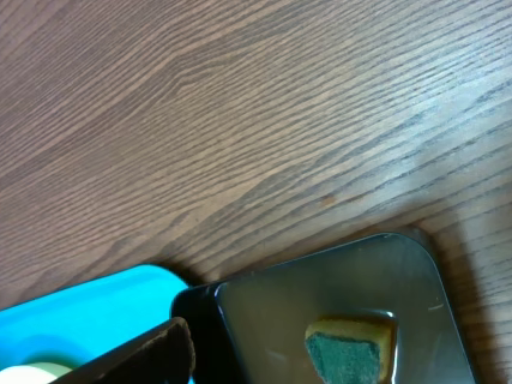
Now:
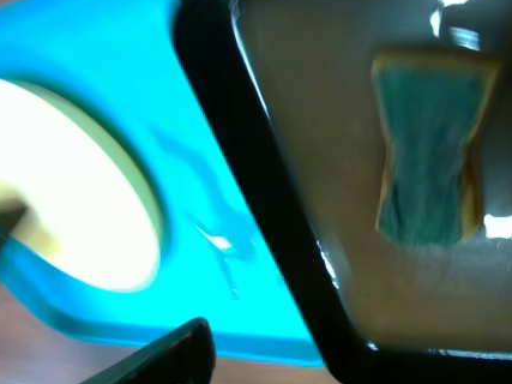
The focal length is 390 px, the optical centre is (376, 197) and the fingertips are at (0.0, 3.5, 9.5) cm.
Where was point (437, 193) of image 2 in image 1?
out of view
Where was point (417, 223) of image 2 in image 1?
out of view
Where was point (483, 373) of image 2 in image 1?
out of view
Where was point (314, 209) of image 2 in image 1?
out of view
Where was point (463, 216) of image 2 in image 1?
out of view
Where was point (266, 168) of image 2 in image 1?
out of view
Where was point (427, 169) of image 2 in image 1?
out of view
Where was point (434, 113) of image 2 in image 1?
[347, 368]
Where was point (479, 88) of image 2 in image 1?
[376, 347]
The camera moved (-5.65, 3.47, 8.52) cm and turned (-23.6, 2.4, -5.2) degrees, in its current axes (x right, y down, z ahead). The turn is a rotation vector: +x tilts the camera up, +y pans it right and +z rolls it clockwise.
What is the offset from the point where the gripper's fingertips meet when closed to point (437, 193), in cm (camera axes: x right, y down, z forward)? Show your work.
Same point in image 1: out of view, so can't triangulate
Depth by eye ≈ 20.5 cm
Right of the camera = (x - centre x) * depth / focal length = (437 - 376) * 20.5 / 390 = 3.2 cm
Down from the camera = (y - centre y) * depth / focal length = (193 - 197) * 20.5 / 390 = -0.2 cm
Offset = (right, down, depth) - fingertips = (3.2, -0.2, 20.5) - (0.0, 3.5, 9.5) = (3.2, -3.7, 11.0) cm
Would the fingertips close on that exact spot? no
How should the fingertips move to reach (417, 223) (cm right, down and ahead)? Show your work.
Same point in image 1: out of view, so can't triangulate
Depth by eye ≈ 21.9 cm
Right of the camera = (x - centre x) * depth / focal length = (417 - 376) * 21.9 / 390 = 2.3 cm
Down from the camera = (y - centre y) * depth / focal length = (223 - 197) * 21.9 / 390 = 1.5 cm
Offset = (right, down, depth) - fingertips = (2.3, 1.5, 21.9) - (0.0, 3.5, 9.5) = (2.3, -2.0, 12.4) cm
Would the fingertips close on that exact spot? no
